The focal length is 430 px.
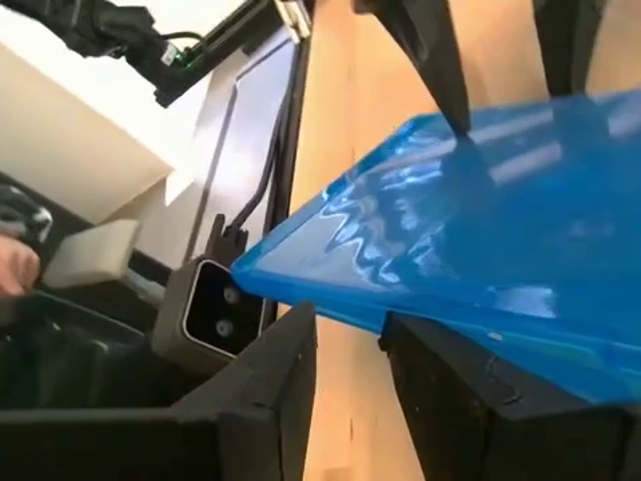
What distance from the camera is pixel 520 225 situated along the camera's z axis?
0.378 feet

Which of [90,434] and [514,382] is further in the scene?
[514,382]

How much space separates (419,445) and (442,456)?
0.041 feet

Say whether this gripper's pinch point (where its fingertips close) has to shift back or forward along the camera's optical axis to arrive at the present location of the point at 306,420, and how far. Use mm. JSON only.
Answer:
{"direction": "back", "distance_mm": 30}

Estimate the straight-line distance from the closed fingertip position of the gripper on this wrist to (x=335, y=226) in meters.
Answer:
0.041

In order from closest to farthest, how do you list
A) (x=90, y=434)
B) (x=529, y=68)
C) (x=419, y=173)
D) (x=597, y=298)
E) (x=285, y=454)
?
1. (x=90, y=434)
2. (x=285, y=454)
3. (x=597, y=298)
4. (x=419, y=173)
5. (x=529, y=68)

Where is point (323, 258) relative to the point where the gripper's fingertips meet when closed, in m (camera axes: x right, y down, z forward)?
(-0.008, -0.014, 0.020)

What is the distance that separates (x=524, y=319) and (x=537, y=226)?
32mm

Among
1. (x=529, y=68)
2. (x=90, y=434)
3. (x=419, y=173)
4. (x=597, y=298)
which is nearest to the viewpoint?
(x=90, y=434)

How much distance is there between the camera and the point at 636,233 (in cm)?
10.1

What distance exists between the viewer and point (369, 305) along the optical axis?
0.357 ft

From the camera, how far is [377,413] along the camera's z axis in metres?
0.157

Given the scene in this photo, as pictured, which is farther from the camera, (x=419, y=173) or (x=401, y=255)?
(x=419, y=173)

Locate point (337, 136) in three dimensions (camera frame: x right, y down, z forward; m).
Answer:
(0.011, -0.067, 0.282)

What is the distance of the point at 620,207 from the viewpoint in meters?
0.108

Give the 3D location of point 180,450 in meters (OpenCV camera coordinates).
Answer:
(-0.011, 0.017, 0.034)

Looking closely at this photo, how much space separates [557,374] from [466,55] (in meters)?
0.212

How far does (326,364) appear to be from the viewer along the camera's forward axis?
182 millimetres

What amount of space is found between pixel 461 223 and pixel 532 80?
0.124 meters

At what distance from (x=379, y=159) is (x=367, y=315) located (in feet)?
0.264

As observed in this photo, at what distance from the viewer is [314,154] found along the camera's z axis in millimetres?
287

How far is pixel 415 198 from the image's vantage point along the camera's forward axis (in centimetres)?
14.2

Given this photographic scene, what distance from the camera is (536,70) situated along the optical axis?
20.9 cm

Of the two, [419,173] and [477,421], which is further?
[419,173]

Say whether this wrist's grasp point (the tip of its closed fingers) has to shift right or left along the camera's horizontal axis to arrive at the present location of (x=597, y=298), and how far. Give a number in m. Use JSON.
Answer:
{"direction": "right", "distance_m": 0.050}

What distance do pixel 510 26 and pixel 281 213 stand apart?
16.8 cm

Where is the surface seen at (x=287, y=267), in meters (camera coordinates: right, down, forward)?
(-0.010, 0.008, 0.130)
